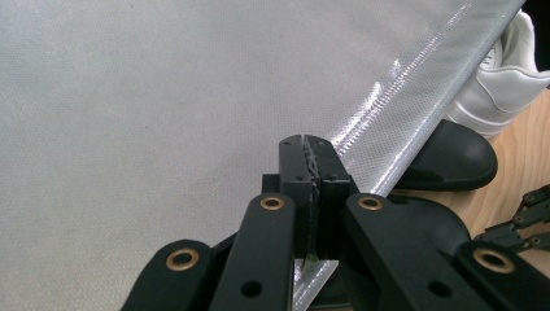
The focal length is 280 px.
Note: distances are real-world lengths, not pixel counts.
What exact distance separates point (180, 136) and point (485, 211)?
0.34m

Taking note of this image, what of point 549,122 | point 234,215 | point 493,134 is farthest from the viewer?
point 549,122

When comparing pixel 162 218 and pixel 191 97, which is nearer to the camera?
pixel 162 218

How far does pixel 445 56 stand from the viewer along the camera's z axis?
0.498 ft

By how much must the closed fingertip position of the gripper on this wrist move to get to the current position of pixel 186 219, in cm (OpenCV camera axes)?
(-5.3, 2.5, 2.4)

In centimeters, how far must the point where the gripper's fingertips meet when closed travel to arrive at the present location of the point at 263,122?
6.4

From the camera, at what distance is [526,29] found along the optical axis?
32.4 centimetres

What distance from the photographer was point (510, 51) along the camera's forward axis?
35.2 centimetres

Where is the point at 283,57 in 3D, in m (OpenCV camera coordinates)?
(0.006, -0.064, 0.185)

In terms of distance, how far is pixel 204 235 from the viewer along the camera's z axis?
13.2 cm

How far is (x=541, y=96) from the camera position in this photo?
41.0cm

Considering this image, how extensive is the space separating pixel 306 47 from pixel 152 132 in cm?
11.3

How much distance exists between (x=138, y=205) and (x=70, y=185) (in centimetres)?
3.3

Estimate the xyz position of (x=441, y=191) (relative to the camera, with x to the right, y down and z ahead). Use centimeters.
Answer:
(17.4, 3.8, 28.8)

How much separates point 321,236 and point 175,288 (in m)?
0.05

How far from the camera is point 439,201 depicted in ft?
1.05

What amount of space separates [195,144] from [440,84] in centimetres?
13.3

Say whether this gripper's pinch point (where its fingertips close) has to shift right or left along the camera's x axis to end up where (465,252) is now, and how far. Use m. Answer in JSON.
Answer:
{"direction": "right", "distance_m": 0.029}

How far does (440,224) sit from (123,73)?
306mm

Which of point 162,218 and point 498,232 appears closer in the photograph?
point 162,218

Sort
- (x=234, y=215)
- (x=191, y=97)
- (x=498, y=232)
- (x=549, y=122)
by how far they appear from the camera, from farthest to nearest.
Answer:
(x=549, y=122)
(x=498, y=232)
(x=191, y=97)
(x=234, y=215)

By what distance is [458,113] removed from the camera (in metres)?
0.34

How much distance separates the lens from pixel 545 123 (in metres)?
0.39

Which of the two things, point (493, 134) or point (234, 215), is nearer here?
point (234, 215)

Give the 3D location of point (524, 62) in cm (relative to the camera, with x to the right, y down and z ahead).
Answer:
(29.2, -10.7, 32.4)

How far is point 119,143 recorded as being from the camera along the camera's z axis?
0.15m

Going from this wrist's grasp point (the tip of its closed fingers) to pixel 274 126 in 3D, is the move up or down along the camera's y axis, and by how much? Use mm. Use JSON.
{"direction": "up", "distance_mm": 24}
